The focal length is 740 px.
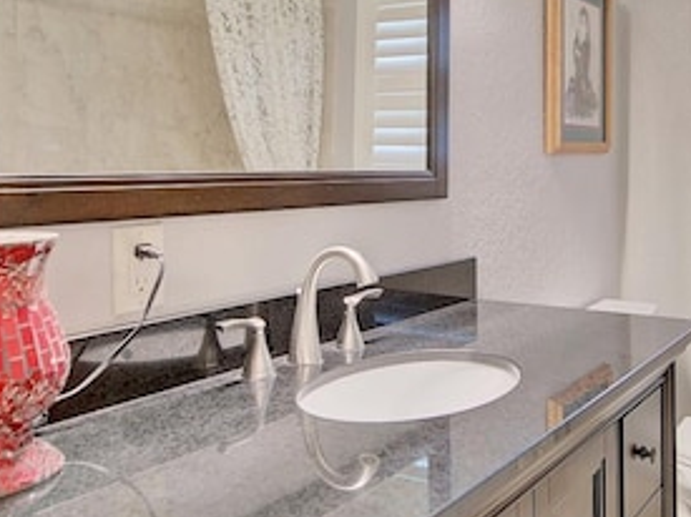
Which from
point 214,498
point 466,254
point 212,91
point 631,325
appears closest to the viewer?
point 214,498

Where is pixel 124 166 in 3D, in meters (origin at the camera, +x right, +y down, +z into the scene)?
(-0.30, -0.13, 1.09)

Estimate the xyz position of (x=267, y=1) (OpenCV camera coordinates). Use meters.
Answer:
(-0.13, -0.44, 1.26)

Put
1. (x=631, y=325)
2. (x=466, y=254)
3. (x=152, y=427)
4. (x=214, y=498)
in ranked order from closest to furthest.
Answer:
(x=214, y=498) < (x=152, y=427) < (x=631, y=325) < (x=466, y=254)

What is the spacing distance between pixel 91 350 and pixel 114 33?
427mm

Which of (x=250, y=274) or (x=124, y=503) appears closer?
(x=124, y=503)

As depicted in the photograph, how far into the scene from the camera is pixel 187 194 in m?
1.17

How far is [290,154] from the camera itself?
1335 mm

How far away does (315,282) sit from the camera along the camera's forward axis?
128 centimetres

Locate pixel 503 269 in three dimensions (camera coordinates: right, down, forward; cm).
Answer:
(42, 3, 192)

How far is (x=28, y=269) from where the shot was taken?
83 cm

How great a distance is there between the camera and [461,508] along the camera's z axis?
2.51ft

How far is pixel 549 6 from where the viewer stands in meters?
1.99

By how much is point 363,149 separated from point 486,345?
0.45m

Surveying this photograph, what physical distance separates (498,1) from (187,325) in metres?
1.17

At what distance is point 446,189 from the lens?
1.67 m

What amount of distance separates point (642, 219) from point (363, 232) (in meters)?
1.47

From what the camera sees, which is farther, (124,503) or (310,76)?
(310,76)

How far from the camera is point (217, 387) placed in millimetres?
1169

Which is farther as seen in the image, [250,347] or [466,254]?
[466,254]

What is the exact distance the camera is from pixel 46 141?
3.32 feet

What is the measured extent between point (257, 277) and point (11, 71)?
0.49 meters

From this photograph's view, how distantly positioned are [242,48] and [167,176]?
26cm
